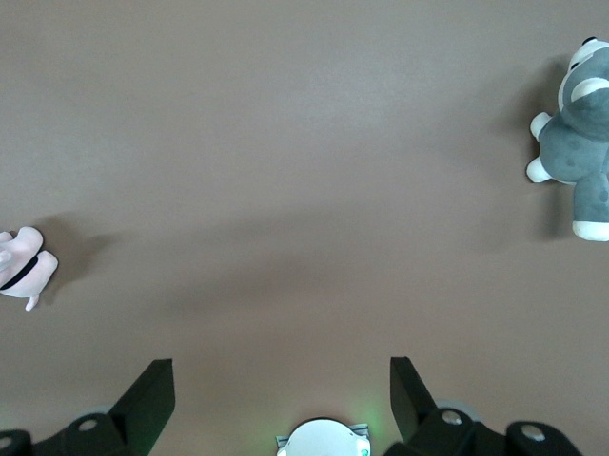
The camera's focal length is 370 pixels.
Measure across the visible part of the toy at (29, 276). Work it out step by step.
Actual span ≈ 15.5 cm
Edge pixels: (29, 227), (29, 311)
Span in the image = 311 − 227 = 84 px
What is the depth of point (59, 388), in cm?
73.2
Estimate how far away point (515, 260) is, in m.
0.645
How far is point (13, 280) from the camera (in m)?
0.603
